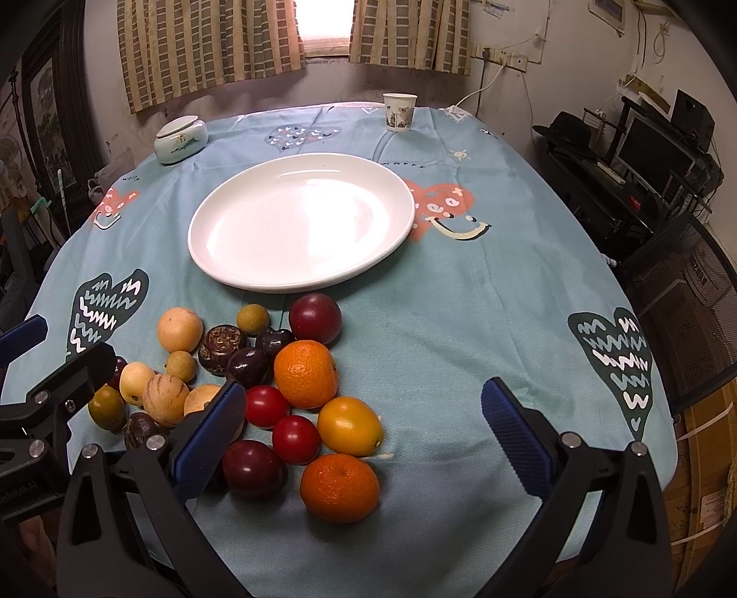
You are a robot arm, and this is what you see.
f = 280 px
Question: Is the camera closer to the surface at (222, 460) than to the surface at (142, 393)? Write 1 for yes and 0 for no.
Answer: 1

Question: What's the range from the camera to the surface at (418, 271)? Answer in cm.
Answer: 27.3

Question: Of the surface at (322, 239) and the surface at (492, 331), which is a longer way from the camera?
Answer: surface at (322, 239)

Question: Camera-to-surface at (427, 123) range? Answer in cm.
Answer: 56.0

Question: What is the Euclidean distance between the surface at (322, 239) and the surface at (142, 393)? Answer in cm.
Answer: 23.2

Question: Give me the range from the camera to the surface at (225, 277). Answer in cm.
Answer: 22.2

